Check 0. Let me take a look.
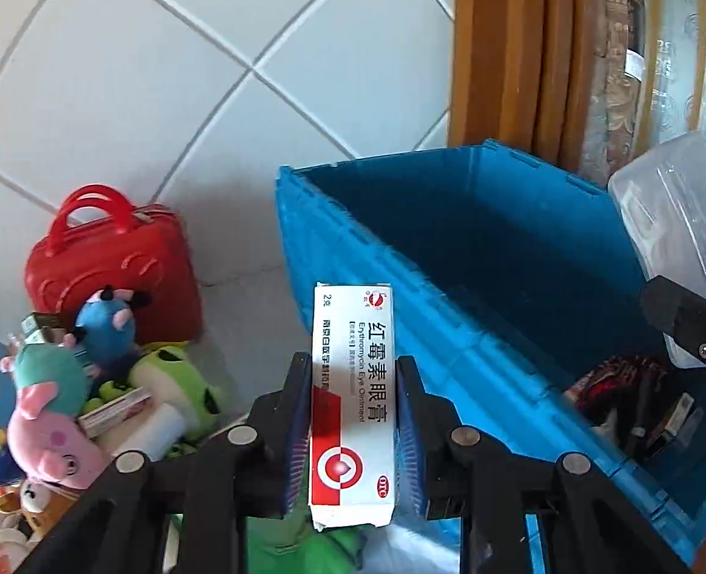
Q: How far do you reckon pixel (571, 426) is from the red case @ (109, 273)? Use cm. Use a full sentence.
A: From pixel (571, 426) to the red case @ (109, 273) it is 57.1 cm.
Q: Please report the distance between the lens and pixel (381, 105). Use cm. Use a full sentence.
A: The estimated depth of pixel (381, 105) from the camera is 72.8 cm.
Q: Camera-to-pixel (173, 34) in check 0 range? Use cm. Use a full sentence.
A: The z-distance from the camera to pixel (173, 34) in check 0 is 46.7 cm.
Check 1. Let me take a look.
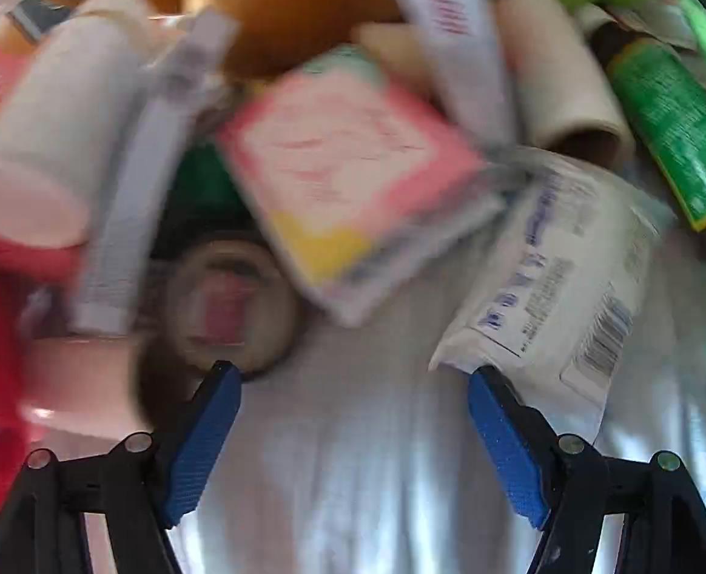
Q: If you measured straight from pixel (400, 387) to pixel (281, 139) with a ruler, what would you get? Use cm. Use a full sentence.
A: Measured point to point, pixel (400, 387) and pixel (281, 139) are 9.3 cm apart.
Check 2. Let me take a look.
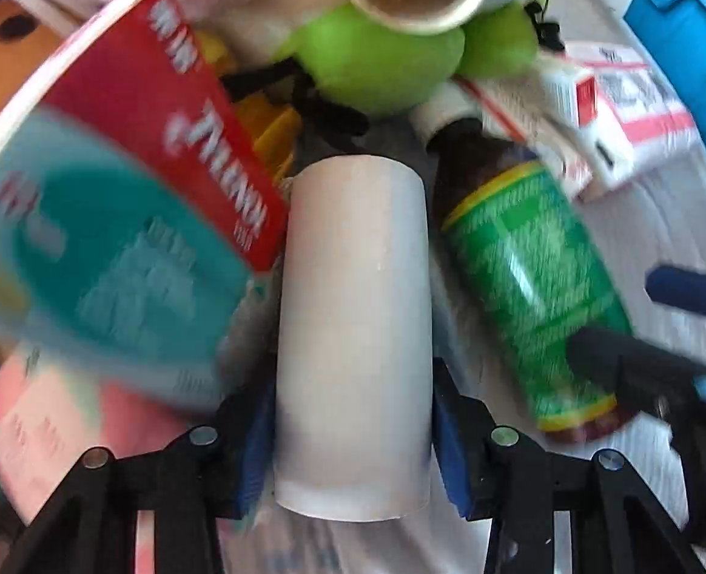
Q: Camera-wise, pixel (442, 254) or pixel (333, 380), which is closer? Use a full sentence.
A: Of pixel (442, 254) and pixel (333, 380), the one in front from the camera's view is pixel (333, 380).
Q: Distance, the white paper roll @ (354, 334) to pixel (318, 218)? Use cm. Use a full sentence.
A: The Euclidean distance from the white paper roll @ (354, 334) to pixel (318, 218) measures 3.6 cm.
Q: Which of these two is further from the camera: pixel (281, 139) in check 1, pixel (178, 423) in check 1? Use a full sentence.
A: Of pixel (281, 139) in check 1 and pixel (178, 423) in check 1, the one with the larger depth is pixel (281, 139) in check 1.
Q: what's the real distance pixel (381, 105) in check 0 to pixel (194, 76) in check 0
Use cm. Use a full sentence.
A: A string stretched from pixel (381, 105) in check 0 to pixel (194, 76) in check 0 would measure 39.0 cm.
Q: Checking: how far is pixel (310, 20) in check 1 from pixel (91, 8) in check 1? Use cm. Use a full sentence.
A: The Euclidean distance from pixel (310, 20) in check 1 to pixel (91, 8) in check 1 measures 9.8 cm.
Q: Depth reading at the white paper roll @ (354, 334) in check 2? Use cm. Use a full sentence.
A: The camera's distance to the white paper roll @ (354, 334) in check 2 comes out to 9.7 cm.
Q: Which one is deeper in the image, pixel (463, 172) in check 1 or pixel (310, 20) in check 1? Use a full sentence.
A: Of the two, pixel (310, 20) in check 1 and pixel (463, 172) in check 1, the farther is pixel (310, 20) in check 1.
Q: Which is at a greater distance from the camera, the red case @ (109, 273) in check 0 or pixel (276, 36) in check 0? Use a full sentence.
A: Depth comparison of the red case @ (109, 273) in check 0 and pixel (276, 36) in check 0: the farther is pixel (276, 36) in check 0.
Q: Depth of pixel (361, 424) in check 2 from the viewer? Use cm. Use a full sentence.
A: The estimated depth of pixel (361, 424) in check 2 from the camera is 9.0 cm.
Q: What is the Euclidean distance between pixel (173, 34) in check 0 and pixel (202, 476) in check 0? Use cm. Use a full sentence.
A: The distance from pixel (173, 34) in check 0 to pixel (202, 476) in check 0 is 66.8 cm.
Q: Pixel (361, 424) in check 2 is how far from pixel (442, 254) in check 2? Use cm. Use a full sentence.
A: The distance of pixel (442, 254) in check 2 from pixel (361, 424) in check 2 is about 7.8 cm.
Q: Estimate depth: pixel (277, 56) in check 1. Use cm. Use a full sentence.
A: Pixel (277, 56) in check 1 is at a depth of 14.6 cm.
